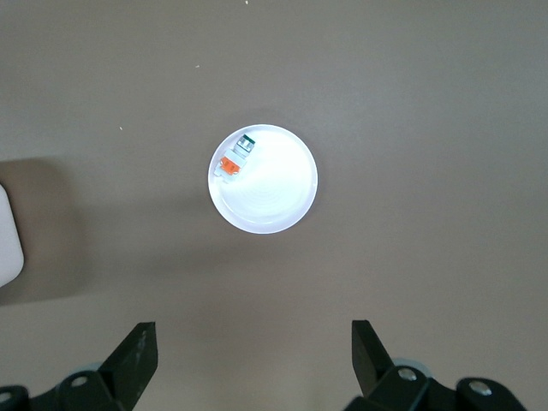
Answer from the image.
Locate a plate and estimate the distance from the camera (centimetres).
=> x=278, y=202, 58.0 centimeters
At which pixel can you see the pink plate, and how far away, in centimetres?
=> Not visible
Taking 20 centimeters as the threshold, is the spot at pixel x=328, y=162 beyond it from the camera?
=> Yes
